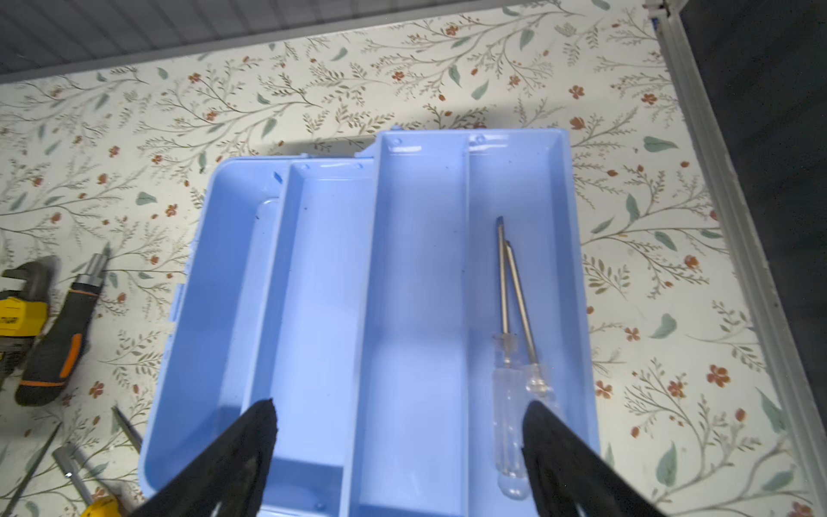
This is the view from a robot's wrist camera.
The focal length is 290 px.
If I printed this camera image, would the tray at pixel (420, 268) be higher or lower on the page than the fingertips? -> higher
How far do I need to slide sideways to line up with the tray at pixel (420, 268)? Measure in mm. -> right 17 mm
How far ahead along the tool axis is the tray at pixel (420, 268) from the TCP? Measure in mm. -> about 105 mm
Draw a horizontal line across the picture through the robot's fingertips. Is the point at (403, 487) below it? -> yes
